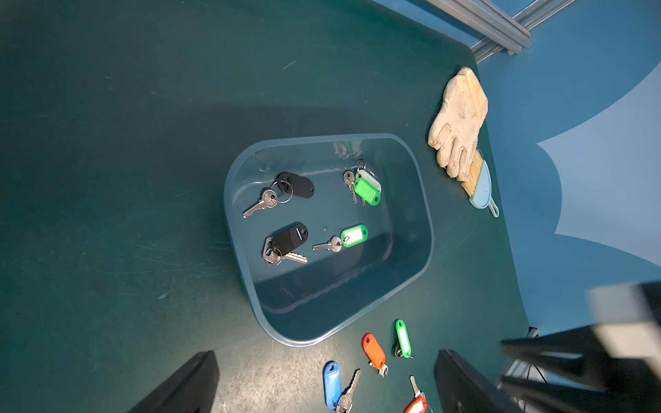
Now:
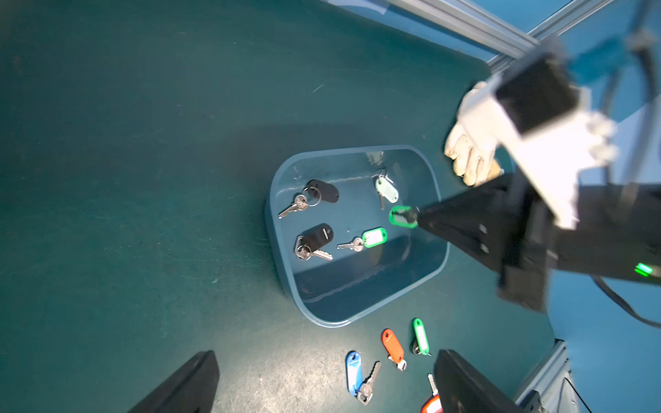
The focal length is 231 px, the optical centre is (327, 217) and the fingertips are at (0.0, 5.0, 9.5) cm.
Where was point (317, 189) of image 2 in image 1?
[288, 183]
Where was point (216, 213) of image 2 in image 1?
[162, 214]
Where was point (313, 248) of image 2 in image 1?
[285, 251]
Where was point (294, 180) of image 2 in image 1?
[261, 173]
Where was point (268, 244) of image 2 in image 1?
[229, 248]
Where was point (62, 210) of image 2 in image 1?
out of view
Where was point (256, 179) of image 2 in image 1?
[213, 171]
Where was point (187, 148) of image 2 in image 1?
[121, 133]
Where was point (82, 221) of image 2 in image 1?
out of view
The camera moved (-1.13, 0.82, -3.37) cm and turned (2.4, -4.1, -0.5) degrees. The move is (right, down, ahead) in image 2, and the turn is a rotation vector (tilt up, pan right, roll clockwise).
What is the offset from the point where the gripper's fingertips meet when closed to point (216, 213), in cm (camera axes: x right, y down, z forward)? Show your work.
Match in image 1: (162, 214)
Lens distortion: small
Corrected for the turn = (162, 214) rotated by (-2.4, 4.1, 0.5) degrees = (186, 222)
Shift in x = 186 − 216 = -30 px
Pixels from centre = 186 − 327 = -141 px
Depth = (focal length × move right − pixels from centre × move ahead) / shift = (231 × (-1.13) − (-141) × (-3.37)) / (-30) = (-261.03 − 475.17) / (-30) = -736.2 / (-30) = 24.5 cm
Right of the camera = (x − centre x) × depth / focal length = (216 − 327) × 24.5 / 231 = -11.8 cm
Down from the camera = (y − centre y) × depth / focal length = (213 − 217) × 24.5 / 231 = -0.4 cm
From the fingertips = (right, down, depth) − fingertips = (-11.8, -0.4, 24.5) − (0.0, 5.0, 9.5) = (-11.8, -5.4, 15.0) cm
If I closed now, would that point be between the fingertips? no
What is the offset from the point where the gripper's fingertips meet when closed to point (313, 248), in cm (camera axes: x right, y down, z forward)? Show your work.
Match in image 1: (285, 251)
Lens distortion: small
Corrected for the turn = (285, 251) rotated by (-2.4, 4.1, 0.5) degrees = (301, 260)
Shift in x = 301 − 313 = -12 px
Pixels from centre = 301 − 327 = -26 px
Depth = (focal length × move right − pixels from centre × move ahead) / shift = (231 × (-1.13) − (-26) × (-3.37)) / (-12) = (-261.03 − 87.62) / (-12) = -348.65 / (-12) = 29.1 cm
Right of the camera ≈ -1.7 cm
Down from the camera ≈ 3.7 cm
From the fingertips = (right, down, depth) − fingertips = (-1.7, 3.7, 29.1) − (0.0, 5.0, 9.5) = (-1.7, -1.3, 19.6) cm
If I closed now, would that point be between the fingertips? no
